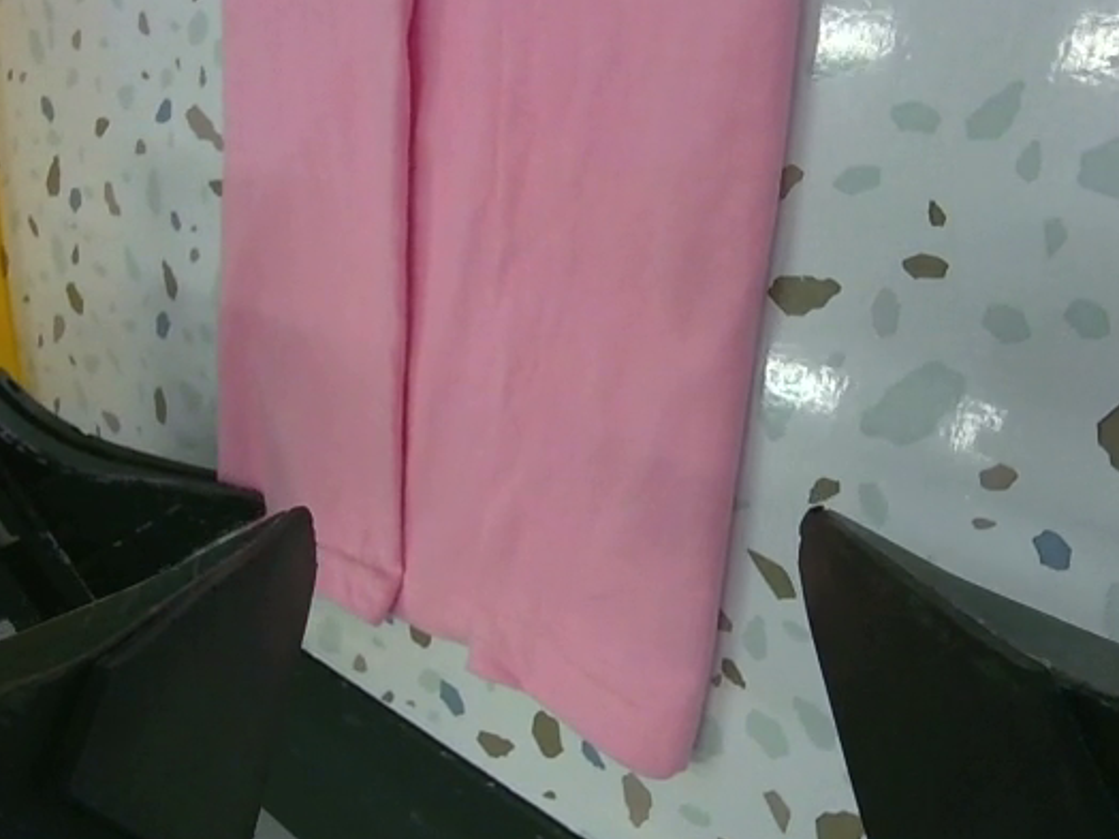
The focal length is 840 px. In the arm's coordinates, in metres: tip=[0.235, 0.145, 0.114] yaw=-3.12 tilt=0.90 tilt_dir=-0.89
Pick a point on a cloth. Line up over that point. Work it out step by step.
Cloth: pixel (507, 109)
Going straight down, the gripper lands at: (792, 425)
Gap right in the image: about -0.098 m
Gap up in the image: about 0.091 m
Image right, in the arm's axes = (cos(yaw), sin(yaw)) = (cos(-3.12), sin(-3.12)) = (-1.000, -0.022)
Image up, in the arm's axes = (-sin(yaw), cos(yaw)) = (0.022, -1.000)
Move = gap right * image right + gap up * image up = -0.098 * (-1.000, -0.022) + 0.091 * (0.022, -1.000) = (0.100, -0.089) m
New position = tip + move = (0.235, 0.145) + (0.100, -0.089) = (0.335, 0.056) m
Length of the move = sqrt(0.100^2 + (-0.089)^2) = 0.134 m
Lined up before moving (within 0.02 m)? 0.134 >= 0.02, so no
